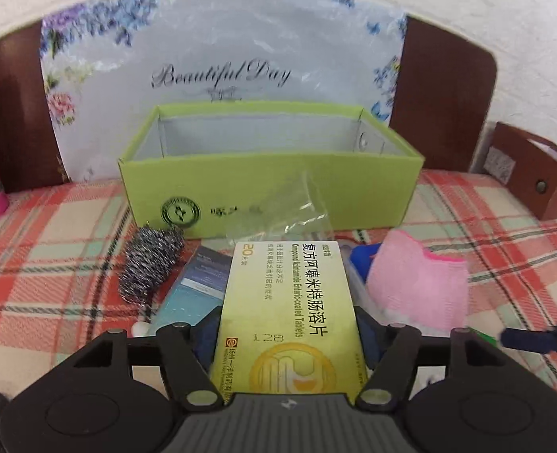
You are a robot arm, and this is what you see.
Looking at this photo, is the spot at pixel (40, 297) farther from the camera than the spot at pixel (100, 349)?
yes
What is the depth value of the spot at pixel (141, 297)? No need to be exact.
8 inches
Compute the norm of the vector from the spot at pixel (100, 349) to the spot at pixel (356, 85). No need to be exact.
16 inches
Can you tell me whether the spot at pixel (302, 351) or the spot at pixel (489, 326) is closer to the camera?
the spot at pixel (302, 351)
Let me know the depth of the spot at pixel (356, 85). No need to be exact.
14 inches
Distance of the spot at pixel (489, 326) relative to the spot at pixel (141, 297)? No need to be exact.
12 inches
